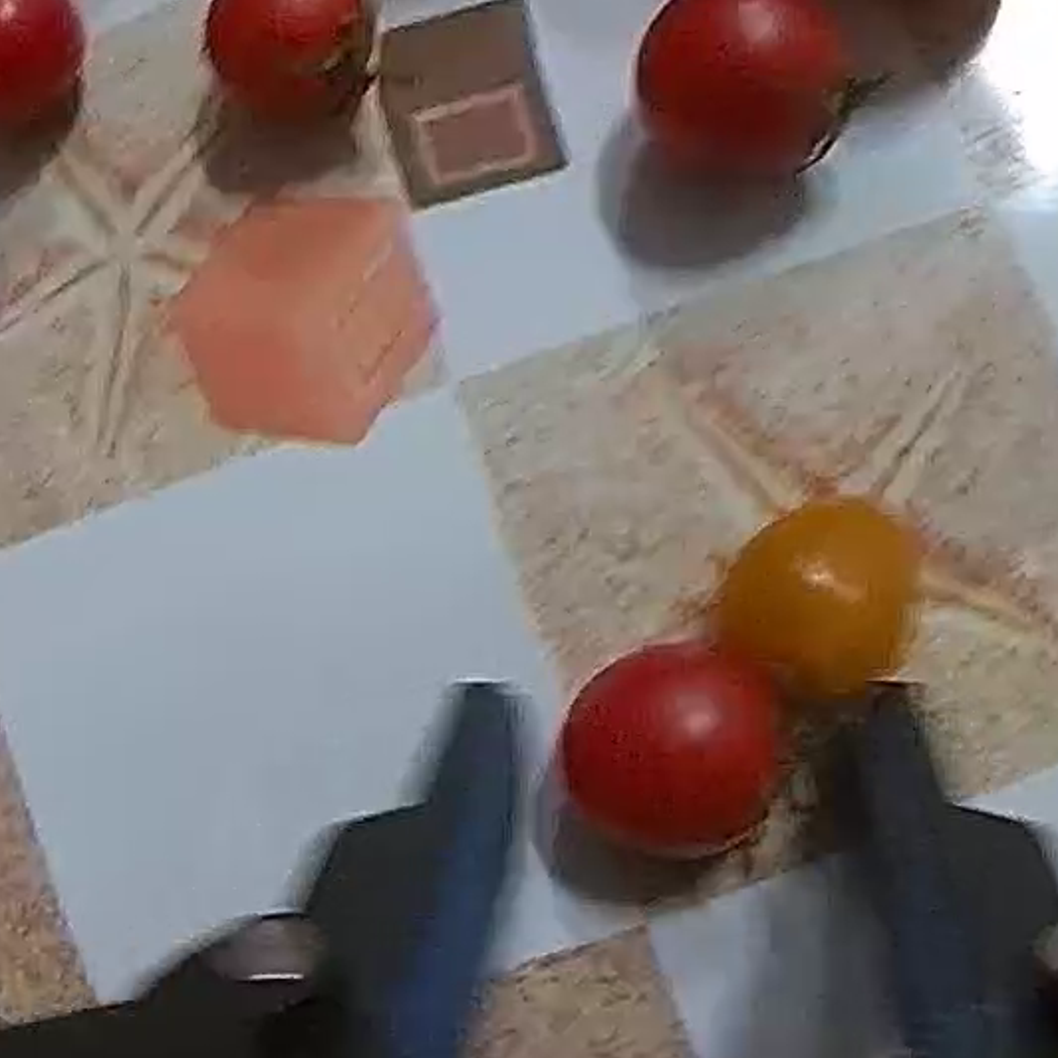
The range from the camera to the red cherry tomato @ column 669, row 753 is 11.2 cm.
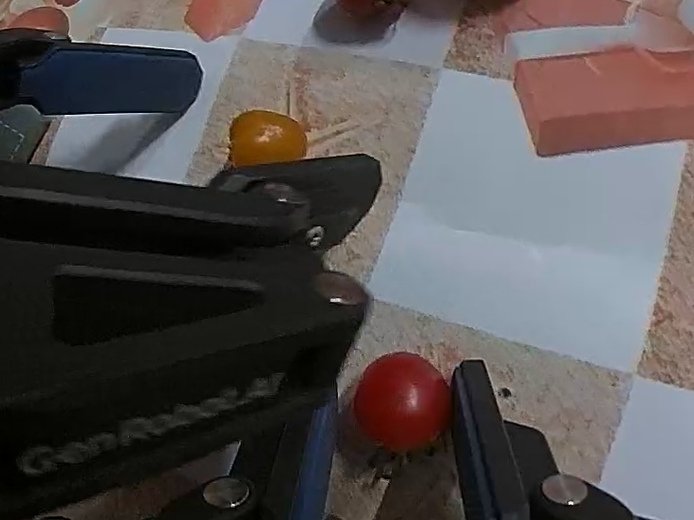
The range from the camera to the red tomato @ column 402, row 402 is 11.6 cm.
